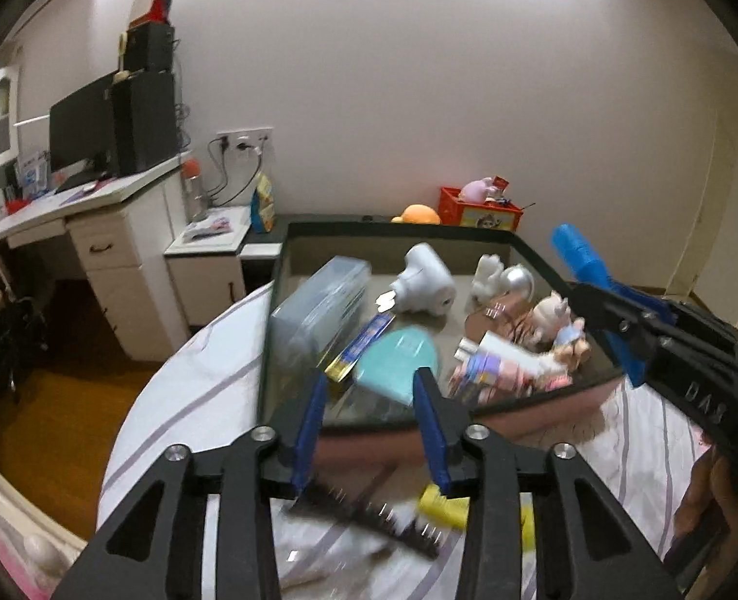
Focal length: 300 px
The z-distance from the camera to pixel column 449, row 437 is 7 cm.
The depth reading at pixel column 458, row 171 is 122 cm.
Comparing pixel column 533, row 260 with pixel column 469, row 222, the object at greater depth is pixel column 469, row 222.
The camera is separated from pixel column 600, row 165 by 120 cm.
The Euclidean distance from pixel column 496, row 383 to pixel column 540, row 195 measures 154 cm.
